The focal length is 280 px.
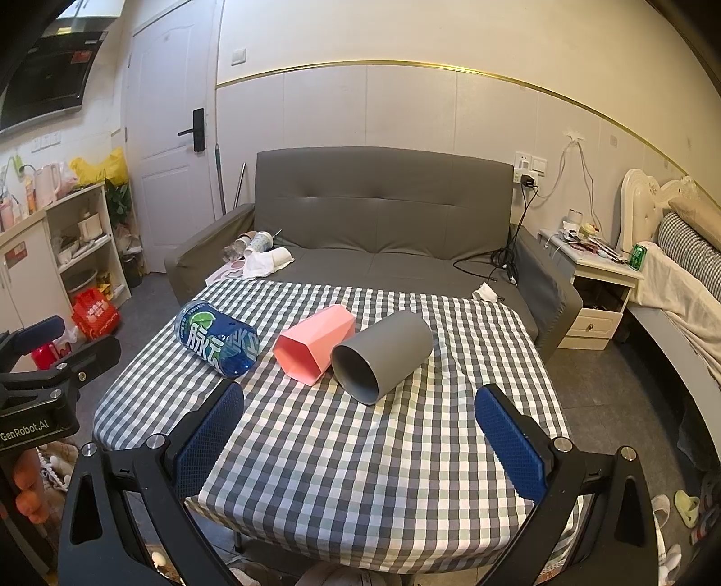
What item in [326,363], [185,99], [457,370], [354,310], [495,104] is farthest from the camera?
[185,99]

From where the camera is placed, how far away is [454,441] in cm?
23.9

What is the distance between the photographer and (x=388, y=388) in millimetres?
260

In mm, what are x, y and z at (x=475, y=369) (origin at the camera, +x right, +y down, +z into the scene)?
(147, 84, 325)

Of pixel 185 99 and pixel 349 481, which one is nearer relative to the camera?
pixel 349 481

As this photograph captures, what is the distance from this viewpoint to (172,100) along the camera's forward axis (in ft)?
3.301

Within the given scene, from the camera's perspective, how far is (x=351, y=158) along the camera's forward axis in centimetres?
105.0

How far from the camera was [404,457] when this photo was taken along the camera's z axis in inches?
8.90

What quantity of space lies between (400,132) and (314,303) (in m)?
0.965

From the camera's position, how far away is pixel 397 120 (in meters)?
1.001

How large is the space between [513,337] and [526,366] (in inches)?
2.43

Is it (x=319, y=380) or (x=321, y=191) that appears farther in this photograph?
(x=321, y=191)

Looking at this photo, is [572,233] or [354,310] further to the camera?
[572,233]

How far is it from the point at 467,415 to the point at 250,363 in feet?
0.835

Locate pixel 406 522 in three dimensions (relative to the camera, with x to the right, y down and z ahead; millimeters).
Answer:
(38, 177, 170)

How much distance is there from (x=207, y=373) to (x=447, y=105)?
125.3 cm

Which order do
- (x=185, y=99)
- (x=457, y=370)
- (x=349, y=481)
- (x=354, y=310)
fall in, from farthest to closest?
1. (x=185, y=99)
2. (x=354, y=310)
3. (x=457, y=370)
4. (x=349, y=481)

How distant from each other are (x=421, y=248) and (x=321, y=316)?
89.6cm

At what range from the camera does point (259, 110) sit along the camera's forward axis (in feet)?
3.413

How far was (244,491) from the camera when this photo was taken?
0.186 meters

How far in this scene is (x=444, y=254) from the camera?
1120mm

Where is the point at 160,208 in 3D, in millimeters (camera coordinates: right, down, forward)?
(-1300, -614, 1391)

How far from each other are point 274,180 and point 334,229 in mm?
370
